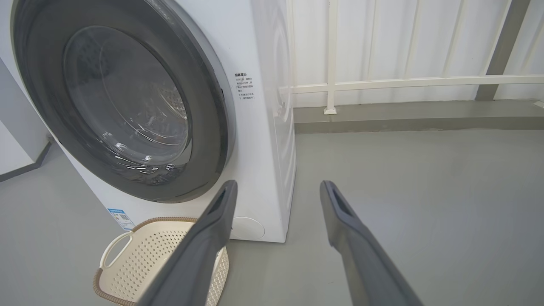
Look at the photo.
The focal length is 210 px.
Give me the depth of the white railing near (x=403, y=80). Use cm. A rough figure will do. Digits only.
Answer:
104
is the camera less than 30 cm away from the point at (x=272, y=293)
True or false?
Answer:
False
I'm trying to tell which is farther from the camera, the low kerb near (x=417, y=114) or the point at (x=87, y=239).
Answer:
low kerb near (x=417, y=114)
the camera and the point at (x=115, y=284) less than 70 cm apart? True or false?
Answer:
True
Ranking the point at (x=239, y=30) and the point at (x=464, y=241) by distance from the camera, which comes out farther?
Answer:
point at (x=464, y=241)
